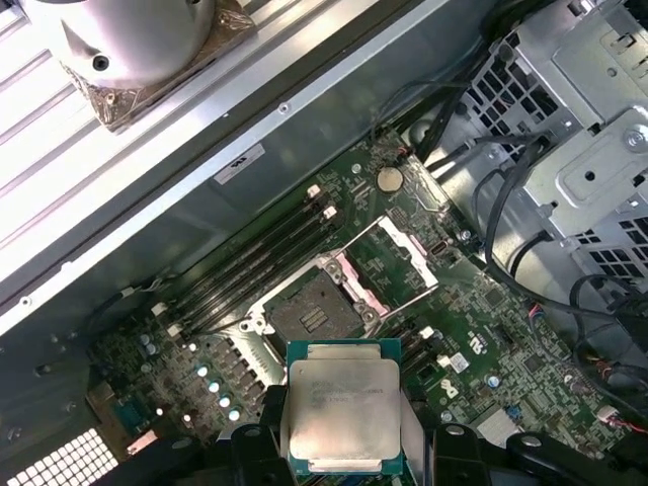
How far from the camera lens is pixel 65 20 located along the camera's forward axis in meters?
0.277

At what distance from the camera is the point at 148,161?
0.351 meters

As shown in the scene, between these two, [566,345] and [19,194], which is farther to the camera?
[19,194]

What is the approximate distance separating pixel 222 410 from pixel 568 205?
0.915 feet

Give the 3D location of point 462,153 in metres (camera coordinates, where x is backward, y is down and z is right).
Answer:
(-0.335, -0.079, 0.118)

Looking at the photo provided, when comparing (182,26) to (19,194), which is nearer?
(182,26)

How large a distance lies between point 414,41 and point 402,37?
2.6 cm

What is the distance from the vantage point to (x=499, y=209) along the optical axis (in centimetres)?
26.2

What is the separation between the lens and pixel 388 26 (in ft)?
0.572

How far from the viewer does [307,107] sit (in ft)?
0.589

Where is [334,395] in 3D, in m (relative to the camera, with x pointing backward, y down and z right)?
(-0.154, 0.057, 0.005)

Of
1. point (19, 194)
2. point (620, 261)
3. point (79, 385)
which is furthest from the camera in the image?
point (19, 194)

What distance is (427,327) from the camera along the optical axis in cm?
29.3

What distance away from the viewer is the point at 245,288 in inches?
12.44

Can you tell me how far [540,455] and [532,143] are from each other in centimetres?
21.6

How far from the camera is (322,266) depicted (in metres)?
0.314

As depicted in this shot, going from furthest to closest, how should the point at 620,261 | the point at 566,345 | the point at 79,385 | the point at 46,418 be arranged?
the point at 566,345, the point at 620,261, the point at 79,385, the point at 46,418

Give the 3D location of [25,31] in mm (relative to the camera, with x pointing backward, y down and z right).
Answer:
(-363, -197, -270)

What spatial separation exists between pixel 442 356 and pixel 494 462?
194 millimetres

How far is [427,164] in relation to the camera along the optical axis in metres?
0.337

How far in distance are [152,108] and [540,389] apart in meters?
0.396

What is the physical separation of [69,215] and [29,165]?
0.192 ft

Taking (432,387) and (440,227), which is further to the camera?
(440,227)
